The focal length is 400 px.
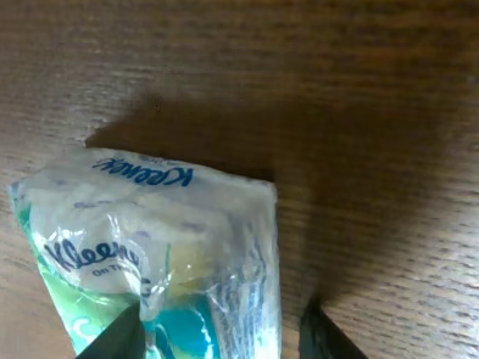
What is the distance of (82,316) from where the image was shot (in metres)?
0.090

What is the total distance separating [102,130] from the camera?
9.1 centimetres

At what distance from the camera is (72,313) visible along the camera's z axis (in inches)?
3.58

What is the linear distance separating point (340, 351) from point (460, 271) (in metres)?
0.027

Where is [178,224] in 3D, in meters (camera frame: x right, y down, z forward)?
(-0.011, 0.008, 0.072)

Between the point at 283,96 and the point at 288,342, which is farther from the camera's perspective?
the point at 288,342

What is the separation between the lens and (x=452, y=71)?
0.193ft

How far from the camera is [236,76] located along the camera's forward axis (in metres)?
0.072

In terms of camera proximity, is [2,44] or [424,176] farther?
[2,44]

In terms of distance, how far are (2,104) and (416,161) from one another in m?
0.098

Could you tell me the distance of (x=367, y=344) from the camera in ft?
0.303

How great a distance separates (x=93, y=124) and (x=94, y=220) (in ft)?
0.086

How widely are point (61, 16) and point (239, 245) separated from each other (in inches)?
2.33

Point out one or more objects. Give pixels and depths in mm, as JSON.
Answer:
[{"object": "Kleenex tissue pack", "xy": [162, 257], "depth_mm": 72}]

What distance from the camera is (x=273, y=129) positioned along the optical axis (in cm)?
7.4

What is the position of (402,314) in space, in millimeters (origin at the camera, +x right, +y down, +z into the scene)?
(34, 28, 84)

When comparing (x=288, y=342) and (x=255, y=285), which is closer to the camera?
(x=255, y=285)

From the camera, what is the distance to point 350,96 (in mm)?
66
